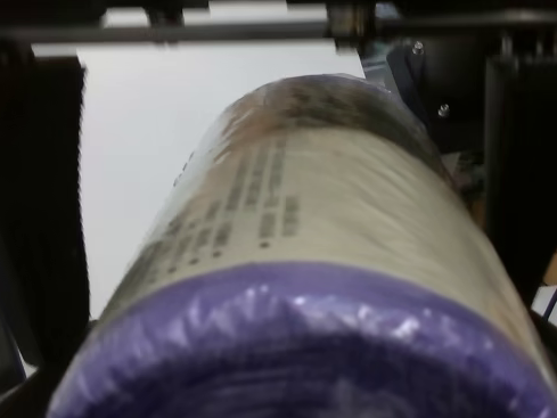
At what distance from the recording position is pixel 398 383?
6.4 centimetres

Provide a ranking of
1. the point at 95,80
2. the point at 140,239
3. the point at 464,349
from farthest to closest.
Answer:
the point at 95,80 > the point at 140,239 > the point at 464,349

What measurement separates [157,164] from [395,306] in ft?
1.547

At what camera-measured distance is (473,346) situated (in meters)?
0.064

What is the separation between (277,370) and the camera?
64mm

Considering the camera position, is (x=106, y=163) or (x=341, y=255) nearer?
(x=341, y=255)

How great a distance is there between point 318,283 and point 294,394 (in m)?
0.011

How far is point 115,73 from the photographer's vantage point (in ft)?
1.893

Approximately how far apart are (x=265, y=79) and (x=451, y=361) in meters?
0.533

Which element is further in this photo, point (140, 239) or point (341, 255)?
point (140, 239)

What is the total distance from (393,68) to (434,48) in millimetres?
49

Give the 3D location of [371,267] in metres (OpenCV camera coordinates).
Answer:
(0.009, 0.006, 0.068)

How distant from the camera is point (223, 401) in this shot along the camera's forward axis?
0.066 meters

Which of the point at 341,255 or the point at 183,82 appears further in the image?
the point at 183,82

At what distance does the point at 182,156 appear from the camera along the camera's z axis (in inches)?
20.81

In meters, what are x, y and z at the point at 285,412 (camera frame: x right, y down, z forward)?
(0.001, 0.019, 0.066)

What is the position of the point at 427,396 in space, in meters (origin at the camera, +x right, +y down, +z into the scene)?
(0.014, 0.017, 0.064)

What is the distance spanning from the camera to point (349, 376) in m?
0.064

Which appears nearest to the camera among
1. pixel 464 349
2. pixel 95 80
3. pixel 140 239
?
pixel 464 349

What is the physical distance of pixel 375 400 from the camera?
6.5 centimetres

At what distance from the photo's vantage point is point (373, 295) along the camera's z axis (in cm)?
6.5

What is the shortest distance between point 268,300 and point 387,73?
498 mm
